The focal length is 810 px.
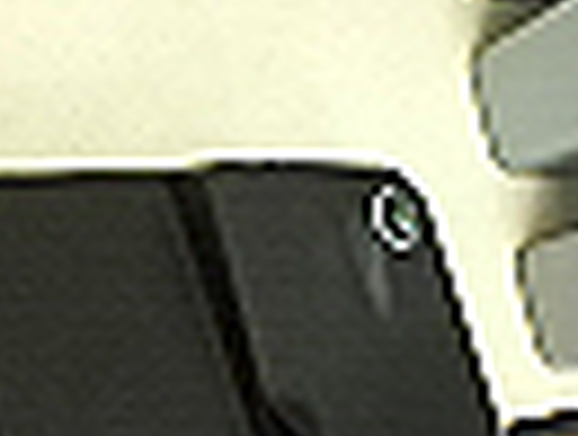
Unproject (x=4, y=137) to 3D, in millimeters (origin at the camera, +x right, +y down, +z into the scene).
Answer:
(-289, -80, 829)

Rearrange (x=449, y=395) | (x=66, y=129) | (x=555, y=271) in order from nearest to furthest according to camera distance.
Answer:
1. (x=449, y=395)
2. (x=66, y=129)
3. (x=555, y=271)

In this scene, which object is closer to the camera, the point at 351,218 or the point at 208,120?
the point at 351,218

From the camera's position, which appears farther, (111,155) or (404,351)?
(111,155)

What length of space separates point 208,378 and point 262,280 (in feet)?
0.27

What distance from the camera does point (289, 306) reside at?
60.2 cm

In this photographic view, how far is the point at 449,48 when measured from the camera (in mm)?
1211

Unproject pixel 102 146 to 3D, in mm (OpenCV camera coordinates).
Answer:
(-204, -76, 891)

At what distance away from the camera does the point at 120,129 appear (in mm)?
910

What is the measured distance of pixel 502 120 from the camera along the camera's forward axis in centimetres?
110.3

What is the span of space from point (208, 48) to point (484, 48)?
15.83 inches

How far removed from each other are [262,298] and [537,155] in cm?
61.5

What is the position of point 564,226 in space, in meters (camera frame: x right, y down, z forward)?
(0.397, 0.014, 1.170)

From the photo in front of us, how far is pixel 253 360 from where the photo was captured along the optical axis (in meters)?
0.57

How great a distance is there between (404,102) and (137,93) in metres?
0.40

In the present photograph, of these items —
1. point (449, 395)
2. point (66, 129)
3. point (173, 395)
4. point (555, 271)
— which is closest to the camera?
point (173, 395)

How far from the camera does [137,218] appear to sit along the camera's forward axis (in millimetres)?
614

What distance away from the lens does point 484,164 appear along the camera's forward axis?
1.16 m

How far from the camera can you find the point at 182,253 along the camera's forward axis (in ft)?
2.02

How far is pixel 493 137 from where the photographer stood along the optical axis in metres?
1.12

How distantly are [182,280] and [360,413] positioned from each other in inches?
6.61

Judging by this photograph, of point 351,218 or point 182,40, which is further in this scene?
point 182,40

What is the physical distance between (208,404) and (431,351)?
20.5 centimetres
